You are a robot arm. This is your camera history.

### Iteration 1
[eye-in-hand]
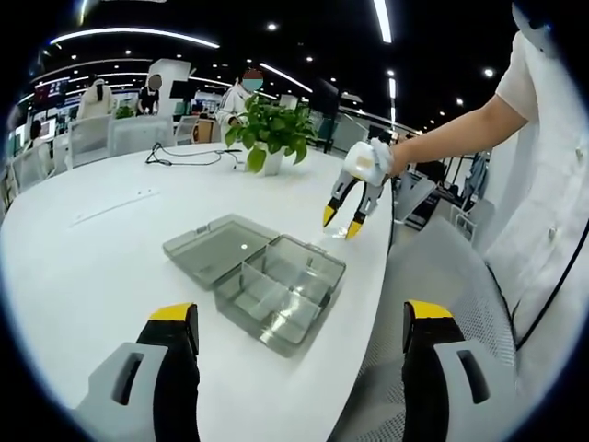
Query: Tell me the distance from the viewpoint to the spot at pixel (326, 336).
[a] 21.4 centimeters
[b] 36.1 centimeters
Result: [a] 21.4 centimeters
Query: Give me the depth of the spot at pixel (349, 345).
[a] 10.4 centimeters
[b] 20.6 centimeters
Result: [b] 20.6 centimeters
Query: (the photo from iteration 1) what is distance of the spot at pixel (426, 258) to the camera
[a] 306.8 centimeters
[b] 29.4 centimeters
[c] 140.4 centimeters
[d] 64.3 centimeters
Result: [b] 29.4 centimeters

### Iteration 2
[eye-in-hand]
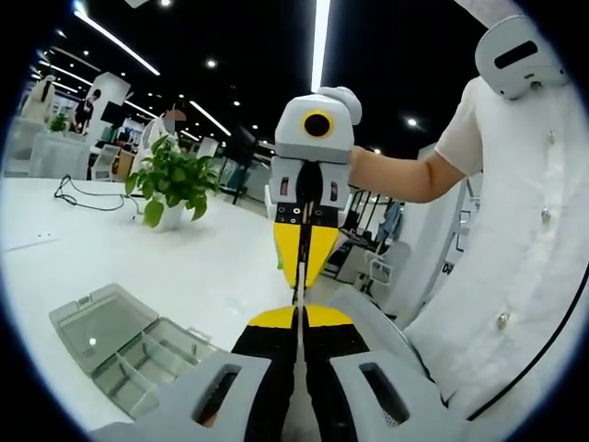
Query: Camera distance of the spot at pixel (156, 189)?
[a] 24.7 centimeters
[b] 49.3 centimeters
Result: [b] 49.3 centimeters
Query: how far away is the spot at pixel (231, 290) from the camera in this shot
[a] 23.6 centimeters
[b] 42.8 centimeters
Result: [b] 42.8 centimeters
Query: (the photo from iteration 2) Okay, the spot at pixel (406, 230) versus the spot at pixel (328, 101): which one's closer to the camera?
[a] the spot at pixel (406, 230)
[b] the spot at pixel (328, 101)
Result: [b] the spot at pixel (328, 101)
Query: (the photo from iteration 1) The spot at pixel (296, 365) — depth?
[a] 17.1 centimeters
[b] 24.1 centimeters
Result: [a] 17.1 centimeters
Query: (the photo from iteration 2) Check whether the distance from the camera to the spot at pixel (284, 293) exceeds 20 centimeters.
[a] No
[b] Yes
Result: [b] Yes
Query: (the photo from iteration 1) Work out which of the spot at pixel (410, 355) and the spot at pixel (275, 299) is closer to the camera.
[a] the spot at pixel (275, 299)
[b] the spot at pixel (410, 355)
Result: [b] the spot at pixel (410, 355)
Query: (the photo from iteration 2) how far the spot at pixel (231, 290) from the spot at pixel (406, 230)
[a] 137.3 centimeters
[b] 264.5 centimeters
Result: [b] 264.5 centimeters
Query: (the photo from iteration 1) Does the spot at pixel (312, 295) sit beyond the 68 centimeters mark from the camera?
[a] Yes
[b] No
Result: [b] No
